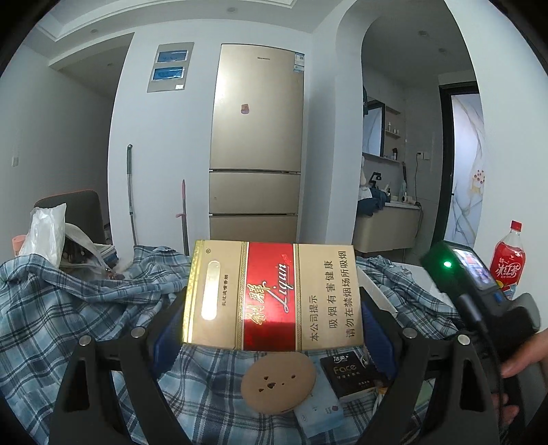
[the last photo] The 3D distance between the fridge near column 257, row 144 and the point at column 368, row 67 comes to 1.7 meters.
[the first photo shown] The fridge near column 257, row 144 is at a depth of 1.1 meters.
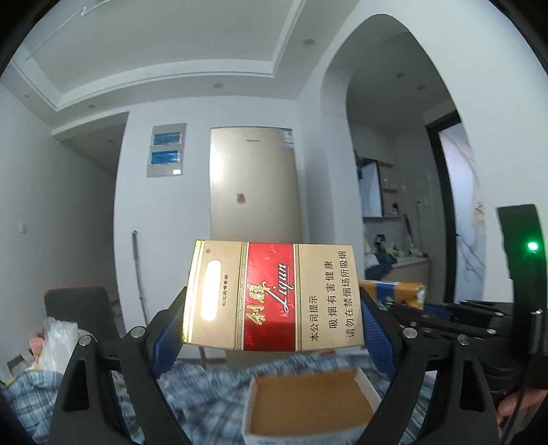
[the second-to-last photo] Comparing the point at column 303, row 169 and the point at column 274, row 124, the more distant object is the point at column 303, row 169.
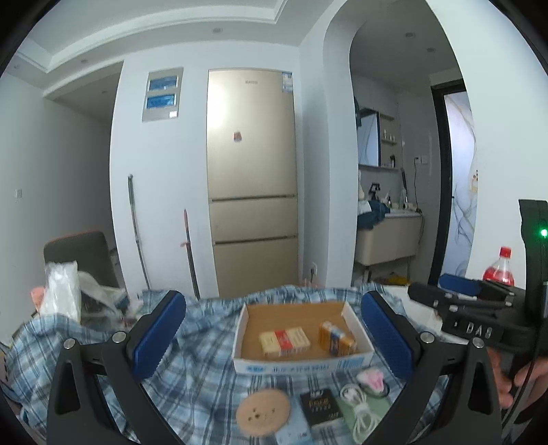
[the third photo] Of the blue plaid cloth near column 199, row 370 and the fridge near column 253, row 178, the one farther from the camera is the fridge.
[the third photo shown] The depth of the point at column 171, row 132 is 1.4 meters.
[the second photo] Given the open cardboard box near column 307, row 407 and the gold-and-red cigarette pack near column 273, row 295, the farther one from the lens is the open cardboard box.
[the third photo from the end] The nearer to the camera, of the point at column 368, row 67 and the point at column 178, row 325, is the point at column 178, row 325.
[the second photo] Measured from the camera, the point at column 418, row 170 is 1.8 meters away.
